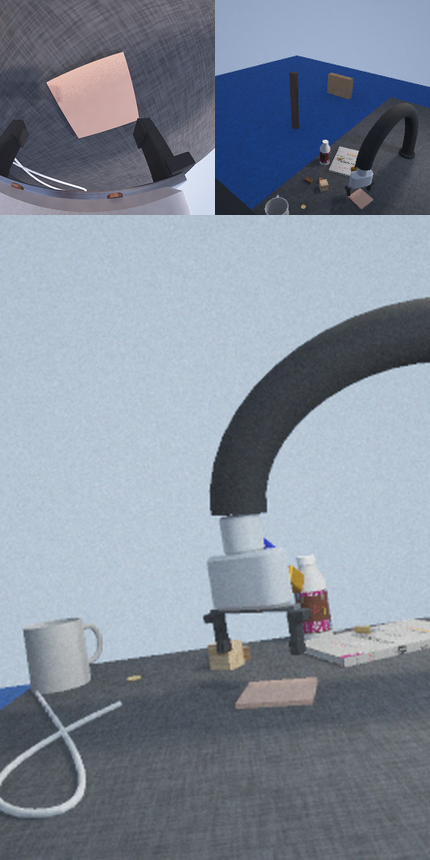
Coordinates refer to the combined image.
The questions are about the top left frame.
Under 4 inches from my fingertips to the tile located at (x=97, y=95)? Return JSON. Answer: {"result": true}
